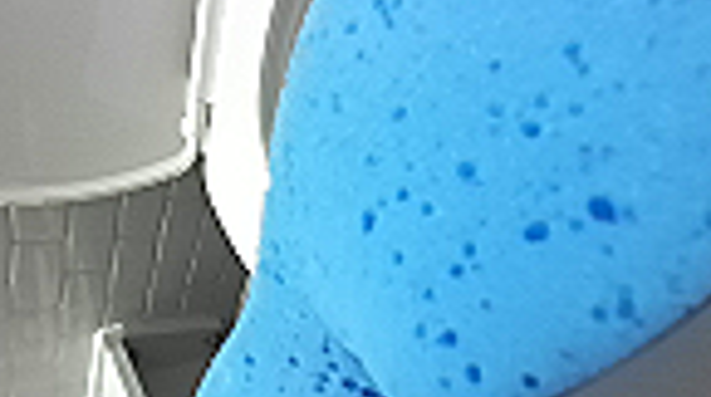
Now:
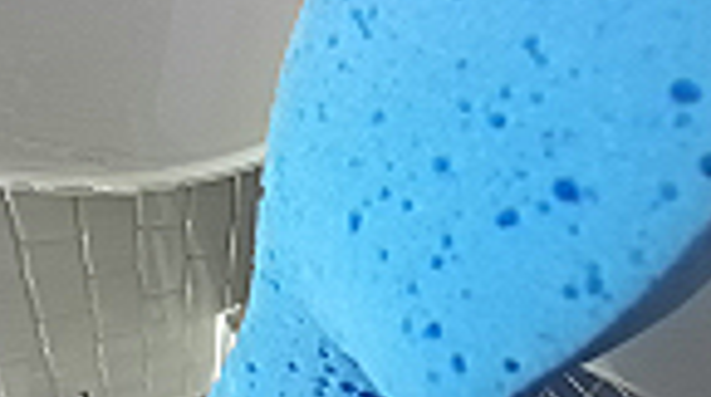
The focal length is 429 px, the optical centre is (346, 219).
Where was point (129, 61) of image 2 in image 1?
[6, 92]
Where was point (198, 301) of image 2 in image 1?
[76, 319]
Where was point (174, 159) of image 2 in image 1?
[44, 180]
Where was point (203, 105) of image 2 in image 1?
[76, 135]
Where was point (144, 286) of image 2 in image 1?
[16, 302]
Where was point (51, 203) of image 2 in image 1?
out of view
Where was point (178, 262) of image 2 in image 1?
[57, 277]
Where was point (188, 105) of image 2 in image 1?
[62, 134]
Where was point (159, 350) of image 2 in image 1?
[27, 369]
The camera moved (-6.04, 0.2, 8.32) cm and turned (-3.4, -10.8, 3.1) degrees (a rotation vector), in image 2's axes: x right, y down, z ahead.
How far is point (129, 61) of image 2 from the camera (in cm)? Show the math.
Same point in image 1: (6, 92)
Lens distortion: small
Corrected for the turn = (6, 92) rotated by (3.4, 10.8, -3.1) degrees = (111, 95)
Shift in y = 95 - 61 = 34 px
Pixels from centre = 95 - 219 = -124 px
Depth = (focal length × move down - pixels from centre × move ahead) / shift = (429 × 0.2 - (-124) × 8.32) / 34 = (85.8 - (-1031.68)) / 34 = 1117.48 / 34 = 32.9 cm
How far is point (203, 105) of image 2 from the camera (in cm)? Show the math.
Same point in image 1: (76, 135)
Lens distortion: small
Corrected for the turn = (76, 135) rotated by (3.4, 10.8, -3.1) degrees = (171, 129)
Shift in x = 171 - 203 = -32 px
Pixels from centre = 171 - 346 = -175 px
Depth = (focal length × move right - pixels from centre × move ahead) / shift = (429 × (-6.04) - (-175) × 8.32) / (-32) = (-2591.16 - (-1456)) / (-32) = -1135.16 / (-32) = 35.5 cm
